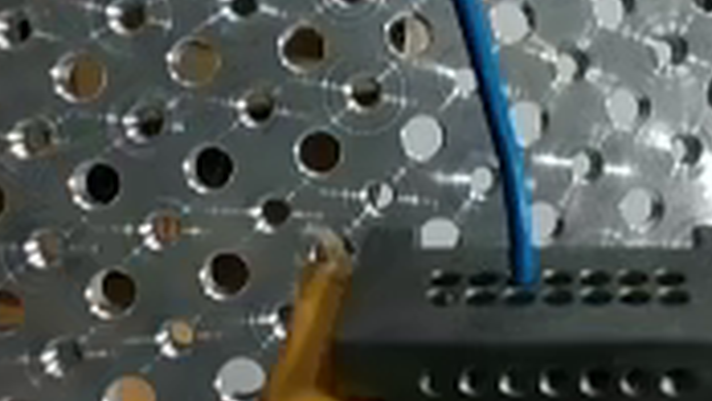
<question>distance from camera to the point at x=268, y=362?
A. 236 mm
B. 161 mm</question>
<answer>A.</answer>
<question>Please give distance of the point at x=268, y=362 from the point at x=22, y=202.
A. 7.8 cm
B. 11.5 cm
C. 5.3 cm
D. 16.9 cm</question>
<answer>C.</answer>
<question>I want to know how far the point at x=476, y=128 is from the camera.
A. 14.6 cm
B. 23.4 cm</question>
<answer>B.</answer>
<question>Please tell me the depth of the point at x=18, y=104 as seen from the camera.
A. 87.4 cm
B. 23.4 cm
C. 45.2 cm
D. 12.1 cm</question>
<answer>B.</answer>
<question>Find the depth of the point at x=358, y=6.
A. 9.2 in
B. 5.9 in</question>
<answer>A.</answer>
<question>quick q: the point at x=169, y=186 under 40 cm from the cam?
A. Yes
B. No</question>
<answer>A.</answer>
